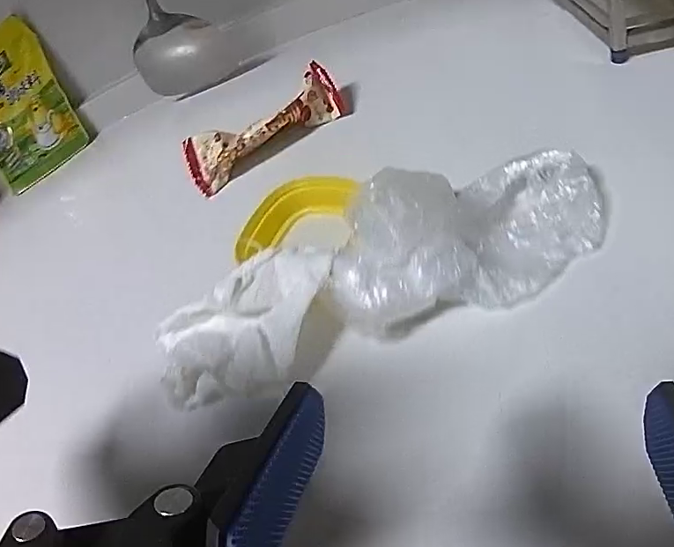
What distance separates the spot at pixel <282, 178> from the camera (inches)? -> about 14.2 inches
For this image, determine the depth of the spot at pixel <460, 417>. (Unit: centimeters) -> about 21.0 centimeters
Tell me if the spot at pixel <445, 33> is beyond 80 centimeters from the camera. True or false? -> false
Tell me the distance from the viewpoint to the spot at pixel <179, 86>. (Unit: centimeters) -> about 50.0 centimeters
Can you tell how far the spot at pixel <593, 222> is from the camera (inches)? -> about 9.4 inches
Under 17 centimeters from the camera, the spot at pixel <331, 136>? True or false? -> false
